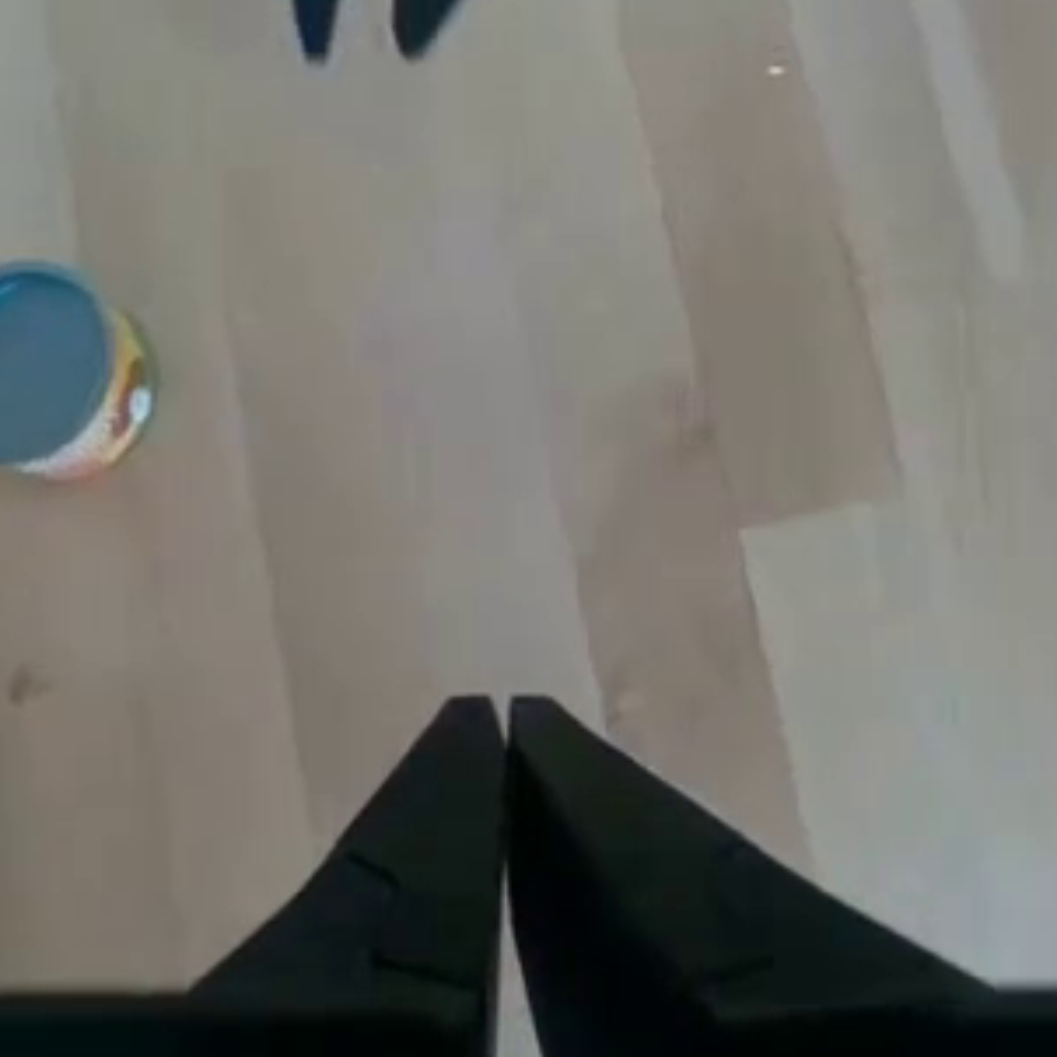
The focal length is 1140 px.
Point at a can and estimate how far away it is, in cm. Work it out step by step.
Location: (43, 365)
Edges: (9, 468), (79, 273)
Size in the image = √((79 - 9)² + (468 - 273)²) = 207 px
Real size ≈ 6.4 cm
Distance = focal length × real size / size in the image = 1140 × 6.4 / 207 = 35.2 cm
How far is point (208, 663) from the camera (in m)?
0.36
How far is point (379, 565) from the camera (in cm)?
35.3
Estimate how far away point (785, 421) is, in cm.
32.9
